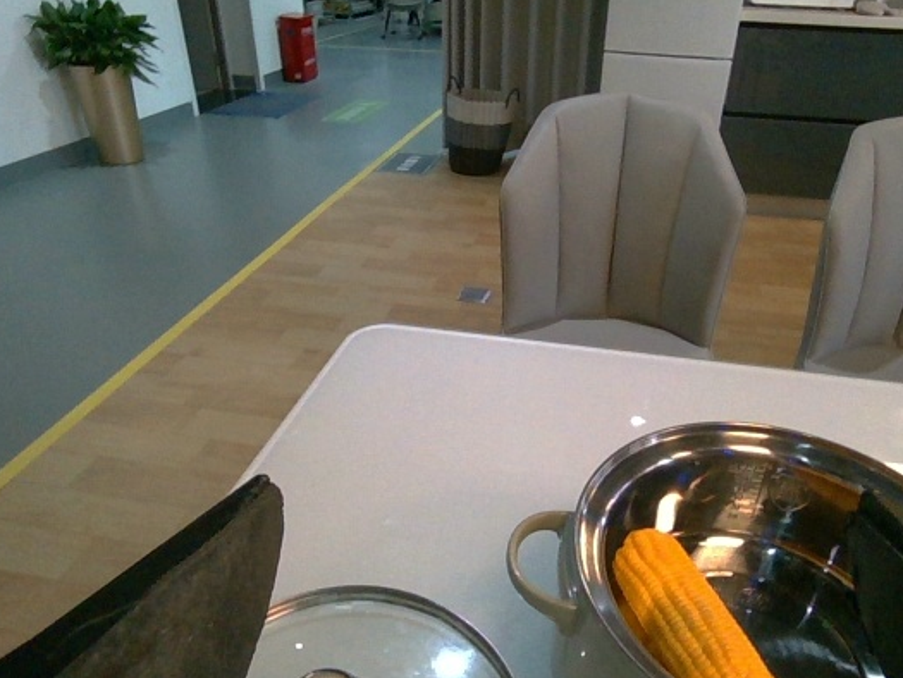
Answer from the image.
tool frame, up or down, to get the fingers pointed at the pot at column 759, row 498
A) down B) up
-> A
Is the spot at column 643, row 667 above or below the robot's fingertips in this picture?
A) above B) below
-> B
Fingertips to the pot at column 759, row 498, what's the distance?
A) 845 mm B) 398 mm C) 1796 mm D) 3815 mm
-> B
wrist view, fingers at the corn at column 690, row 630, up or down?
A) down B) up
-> A
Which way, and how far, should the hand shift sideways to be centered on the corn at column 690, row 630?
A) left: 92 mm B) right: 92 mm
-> B
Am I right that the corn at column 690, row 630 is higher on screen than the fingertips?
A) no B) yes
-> A
